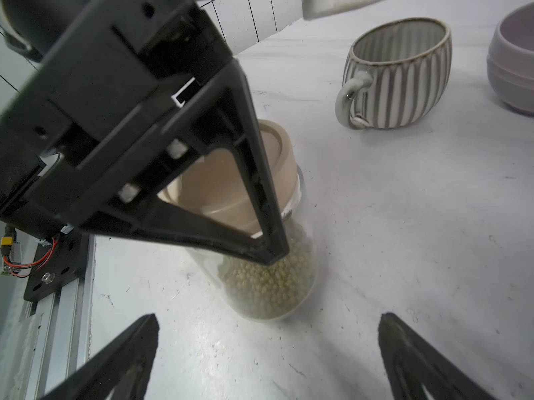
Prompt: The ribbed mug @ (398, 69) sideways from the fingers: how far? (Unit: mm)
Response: 119 mm to the right

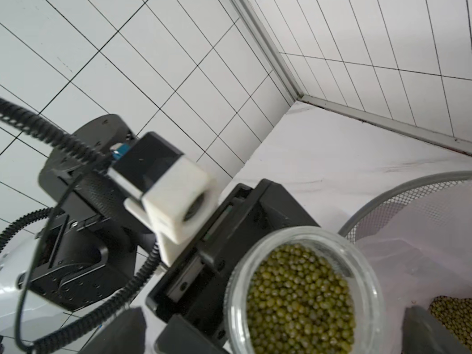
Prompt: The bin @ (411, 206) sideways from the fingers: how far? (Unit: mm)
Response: 124 mm to the right

